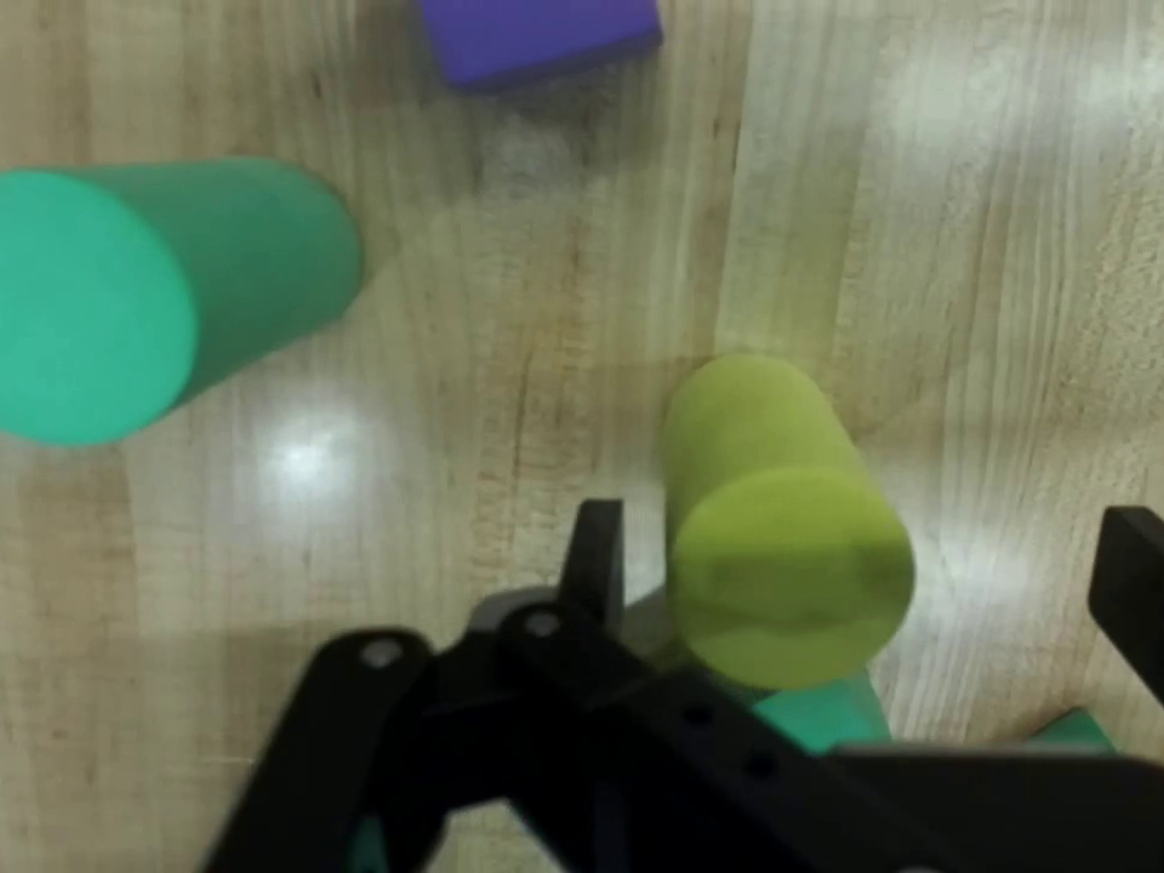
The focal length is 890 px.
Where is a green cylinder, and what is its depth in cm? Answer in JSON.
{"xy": [52, 303], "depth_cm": 11.9}
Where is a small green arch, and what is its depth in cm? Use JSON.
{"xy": [829, 713], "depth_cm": 19.0}
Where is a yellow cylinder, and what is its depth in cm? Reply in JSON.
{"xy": [786, 570], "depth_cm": 13.3}
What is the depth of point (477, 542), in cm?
21.6
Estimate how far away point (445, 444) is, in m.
0.209
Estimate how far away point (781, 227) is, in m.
0.194
